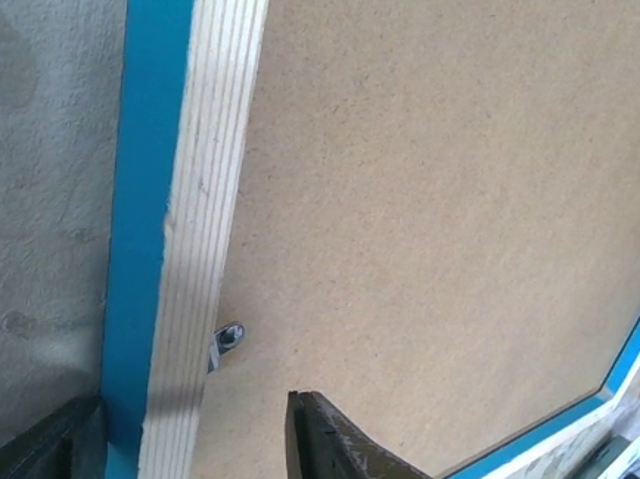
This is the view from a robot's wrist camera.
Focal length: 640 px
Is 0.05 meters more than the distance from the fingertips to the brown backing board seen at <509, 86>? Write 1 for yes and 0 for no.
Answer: 0
